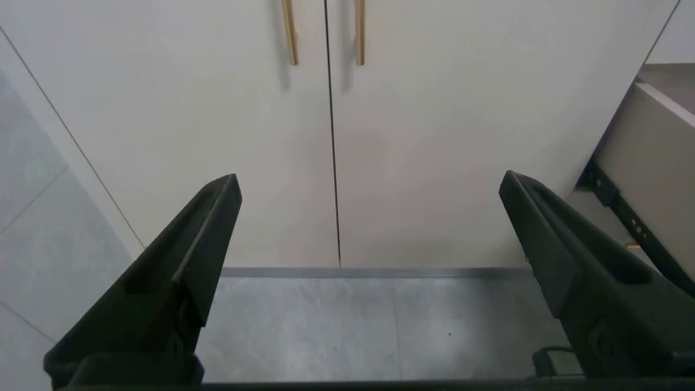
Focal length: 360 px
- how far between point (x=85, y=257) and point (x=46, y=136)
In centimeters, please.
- 22 cm
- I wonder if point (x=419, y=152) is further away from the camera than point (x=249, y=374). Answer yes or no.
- No
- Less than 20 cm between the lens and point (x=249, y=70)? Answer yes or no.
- No
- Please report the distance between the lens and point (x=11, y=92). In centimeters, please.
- 48 cm
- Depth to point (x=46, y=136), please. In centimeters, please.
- 54 cm
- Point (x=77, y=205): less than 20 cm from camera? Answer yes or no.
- No
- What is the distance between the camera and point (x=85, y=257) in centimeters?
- 62 cm
